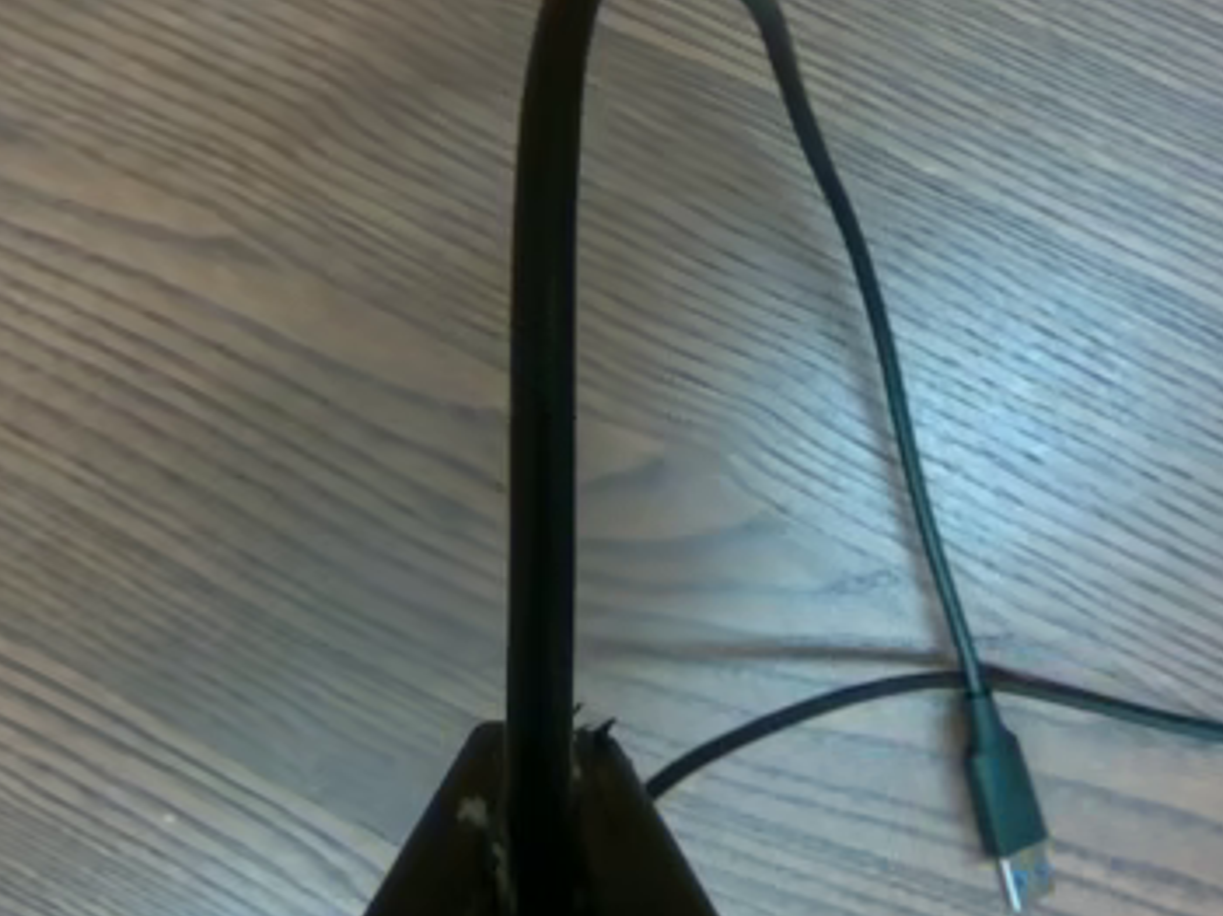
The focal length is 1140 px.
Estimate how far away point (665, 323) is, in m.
0.279
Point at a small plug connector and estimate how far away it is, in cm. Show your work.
Position in the image: (1008, 805)
Edges: (972, 697), (1034, 901)
Span in pixels = sqrt((1034 - 972)**2 + (901 - 697)**2) = 213 px
Physical span ~ 5.4 cm
Depth = focal length * physical span / span in pixels = 1140 * 5.4 / 213 = 28.9 cm
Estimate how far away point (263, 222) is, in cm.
28.8
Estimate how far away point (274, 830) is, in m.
0.296
